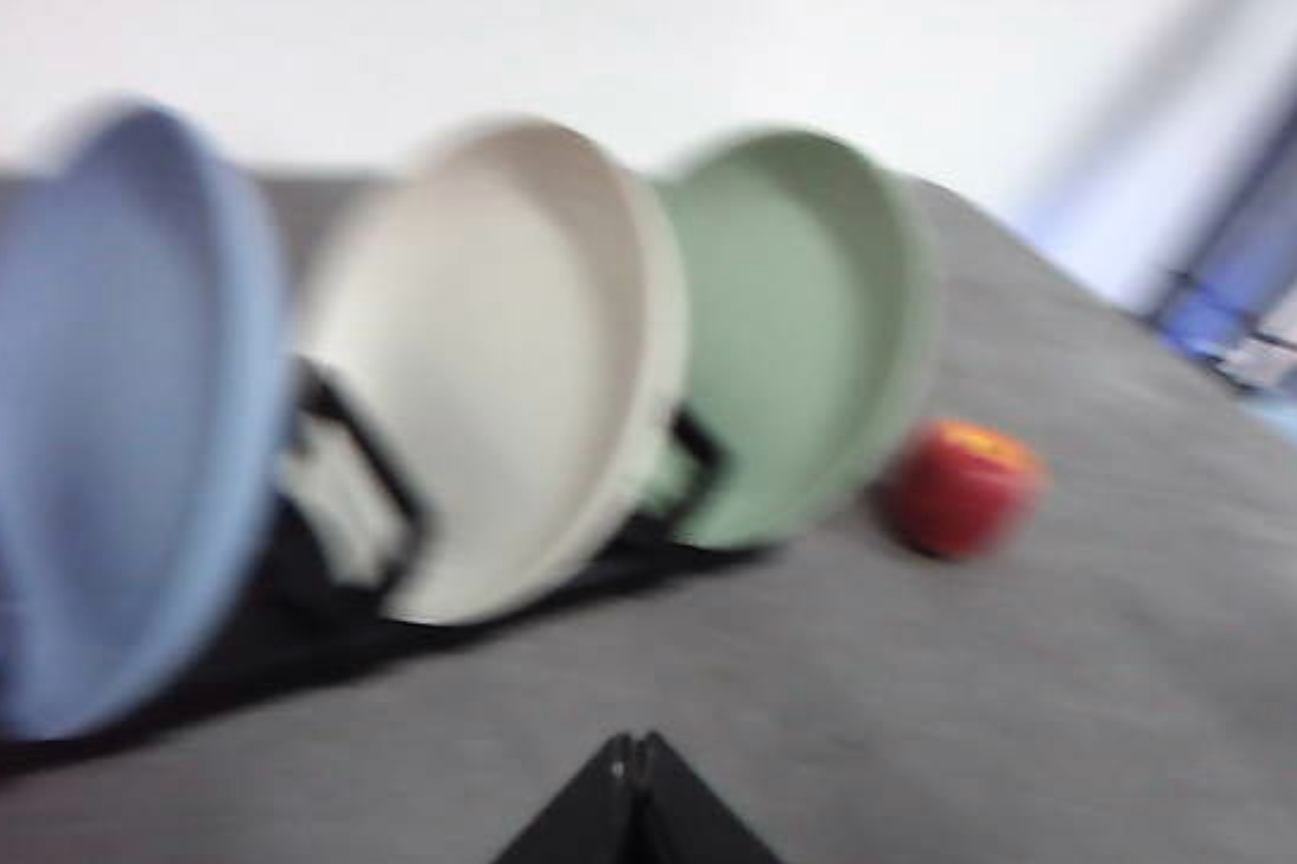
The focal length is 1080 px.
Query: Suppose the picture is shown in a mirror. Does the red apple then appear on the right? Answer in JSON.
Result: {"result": "no"}
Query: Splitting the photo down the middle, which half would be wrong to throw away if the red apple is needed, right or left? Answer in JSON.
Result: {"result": "right"}
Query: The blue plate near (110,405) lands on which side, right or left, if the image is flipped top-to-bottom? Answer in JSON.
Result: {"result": "left"}
